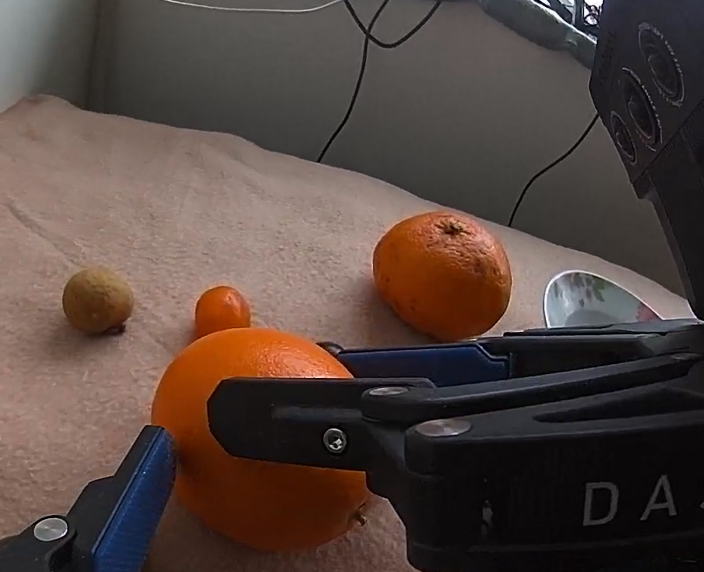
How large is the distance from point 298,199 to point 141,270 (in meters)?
0.124

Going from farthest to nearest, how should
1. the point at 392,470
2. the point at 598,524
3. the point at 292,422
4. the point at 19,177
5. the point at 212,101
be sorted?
the point at 212,101
the point at 19,177
the point at 292,422
the point at 392,470
the point at 598,524

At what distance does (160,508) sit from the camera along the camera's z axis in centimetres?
9.6

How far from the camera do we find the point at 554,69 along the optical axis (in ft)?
1.477

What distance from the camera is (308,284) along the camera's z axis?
250 millimetres

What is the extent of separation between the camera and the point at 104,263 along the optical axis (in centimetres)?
20.6

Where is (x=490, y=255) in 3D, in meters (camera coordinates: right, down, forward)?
(0.069, -0.015, 0.233)

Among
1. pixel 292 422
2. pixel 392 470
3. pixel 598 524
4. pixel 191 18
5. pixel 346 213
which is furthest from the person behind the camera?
pixel 191 18

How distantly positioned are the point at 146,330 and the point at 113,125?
0.195 metres

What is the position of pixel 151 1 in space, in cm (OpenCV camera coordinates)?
(-18.8, -28.3, 38.0)

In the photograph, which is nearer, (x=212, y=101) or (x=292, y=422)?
(x=292, y=422)

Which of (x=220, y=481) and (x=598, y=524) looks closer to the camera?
(x=598, y=524)

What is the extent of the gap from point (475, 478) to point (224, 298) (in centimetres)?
15.4

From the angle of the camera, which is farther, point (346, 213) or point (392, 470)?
point (346, 213)

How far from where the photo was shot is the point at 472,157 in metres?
0.507

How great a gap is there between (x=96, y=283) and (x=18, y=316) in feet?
0.135

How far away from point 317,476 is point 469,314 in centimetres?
13.6

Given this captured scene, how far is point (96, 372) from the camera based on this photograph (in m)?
0.163

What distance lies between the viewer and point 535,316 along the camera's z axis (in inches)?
12.25

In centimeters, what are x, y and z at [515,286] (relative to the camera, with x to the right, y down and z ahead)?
(11.7, -0.1, 33.0)

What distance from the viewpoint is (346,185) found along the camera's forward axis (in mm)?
341

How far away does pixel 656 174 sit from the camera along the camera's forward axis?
0.338 feet

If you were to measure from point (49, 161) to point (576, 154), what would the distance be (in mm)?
532
